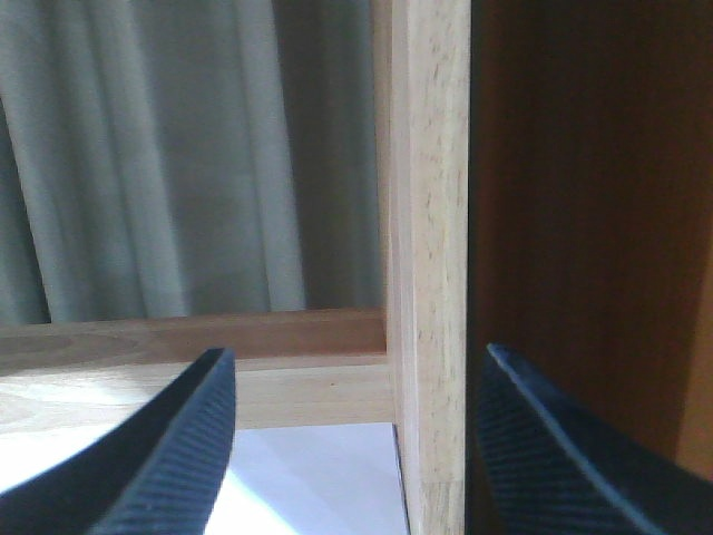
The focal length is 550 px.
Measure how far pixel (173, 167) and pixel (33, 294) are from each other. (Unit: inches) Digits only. 8.3
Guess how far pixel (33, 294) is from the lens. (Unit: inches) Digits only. 23.5
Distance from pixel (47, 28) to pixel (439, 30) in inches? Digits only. 21.0
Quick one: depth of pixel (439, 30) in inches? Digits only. 4.8
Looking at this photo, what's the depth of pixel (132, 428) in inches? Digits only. 3.3
